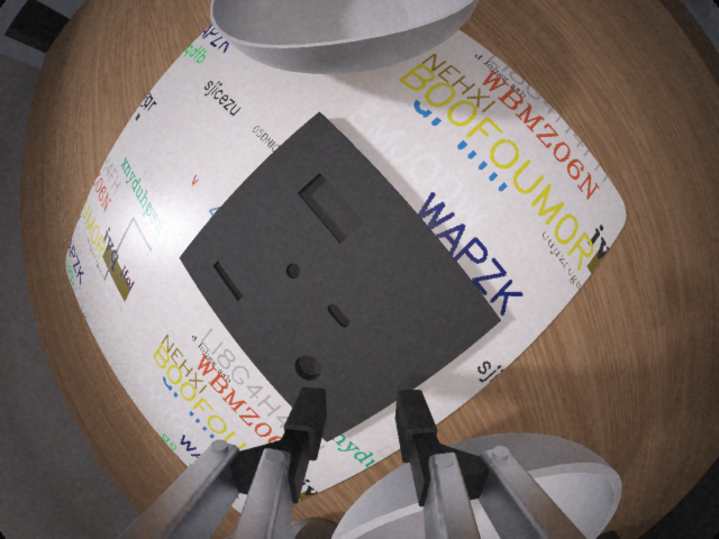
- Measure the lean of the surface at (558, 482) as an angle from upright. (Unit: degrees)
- 40 degrees
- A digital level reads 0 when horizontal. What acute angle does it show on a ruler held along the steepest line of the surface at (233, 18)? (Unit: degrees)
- 73 degrees
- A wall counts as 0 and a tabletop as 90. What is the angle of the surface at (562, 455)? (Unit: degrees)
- 3 degrees
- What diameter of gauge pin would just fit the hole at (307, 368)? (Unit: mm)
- 14 millimetres
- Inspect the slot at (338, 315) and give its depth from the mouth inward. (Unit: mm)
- 4 millimetres
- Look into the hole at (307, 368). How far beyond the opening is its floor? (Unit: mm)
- 6 millimetres
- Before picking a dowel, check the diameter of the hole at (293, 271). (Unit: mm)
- 7 millimetres
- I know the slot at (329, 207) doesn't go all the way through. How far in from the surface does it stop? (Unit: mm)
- 4 millimetres
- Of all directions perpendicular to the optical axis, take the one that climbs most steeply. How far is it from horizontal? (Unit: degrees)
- 8 degrees
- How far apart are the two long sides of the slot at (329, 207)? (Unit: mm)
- 14 millimetres
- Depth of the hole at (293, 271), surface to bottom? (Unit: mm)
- 4 millimetres
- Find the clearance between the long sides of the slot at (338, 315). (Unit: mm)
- 5 millimetres
